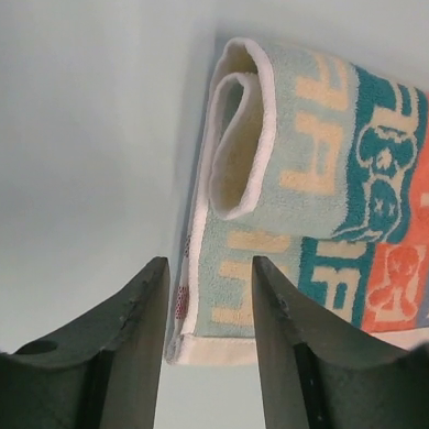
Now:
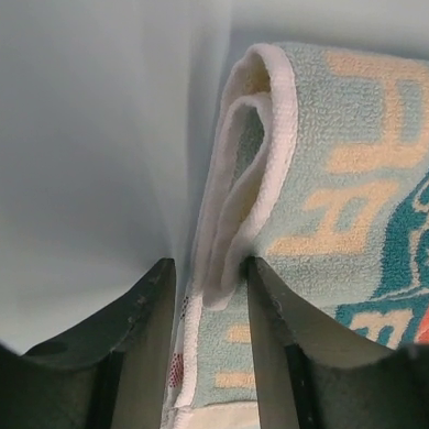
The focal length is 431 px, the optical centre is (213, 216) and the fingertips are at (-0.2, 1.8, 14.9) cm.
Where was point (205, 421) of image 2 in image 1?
[205, 352]
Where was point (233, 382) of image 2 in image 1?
[226, 318]
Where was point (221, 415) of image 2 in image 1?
[218, 348]
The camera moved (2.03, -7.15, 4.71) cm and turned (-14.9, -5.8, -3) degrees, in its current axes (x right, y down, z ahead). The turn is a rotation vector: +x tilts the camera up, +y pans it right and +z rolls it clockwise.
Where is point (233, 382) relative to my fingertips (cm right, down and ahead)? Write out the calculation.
Match in image 1: (226, 318)
Lens distortion: small
With the camera's turn undone = (226, 318) rotated by (14.9, 5.8, 3) degrees = (267, 206)
Parallax in y = 206 - 382 = -176 px
Pixels from centre = 206 - 216 = -10 px
Depth = (focal length * move down - pixels from centre * move ahead) / parallax = (431 * (-7.15) - (-10) * 4.71) / (-176) = (-3081.65 - (-47.1)) / (-176) = -3034.55 / (-176) = 17.2 cm
Right of the camera = (x - centre x) * depth / focal length = (233 - 213) * 17.2 / 431 = 0.8 cm
Down from the camera = (y - centre y) * depth / focal length = (382 - 216) * 17.2 / 431 = 6.6 cm
From the fingertips = (right, down, depth) - fingertips = (0.8, 6.6, 17.2) - (-0.2, 1.8, 14.9) = (1.0, 4.8, 2.3) cm
Between the fingers? no
